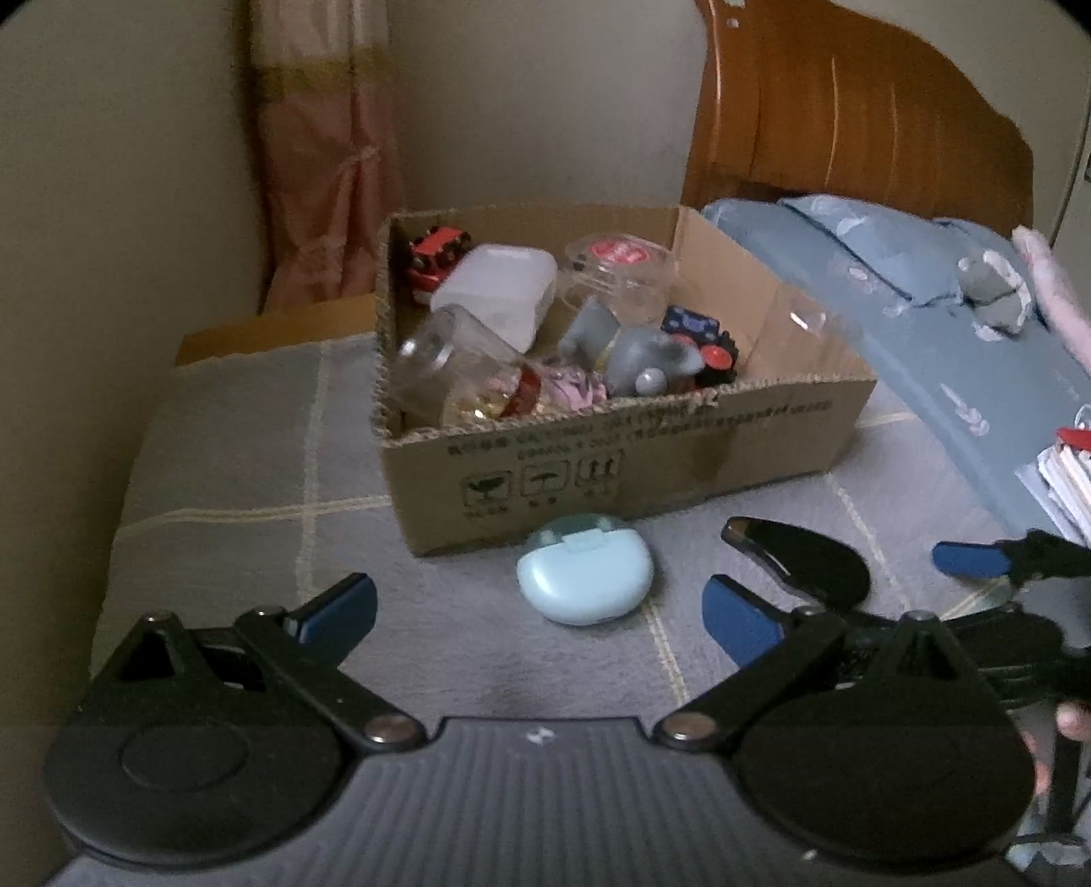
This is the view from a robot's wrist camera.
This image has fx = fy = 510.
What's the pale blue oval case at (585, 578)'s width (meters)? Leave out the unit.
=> 0.058
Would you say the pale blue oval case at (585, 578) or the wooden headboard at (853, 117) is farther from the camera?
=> wooden headboard
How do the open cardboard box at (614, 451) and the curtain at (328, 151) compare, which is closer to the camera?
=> open cardboard box
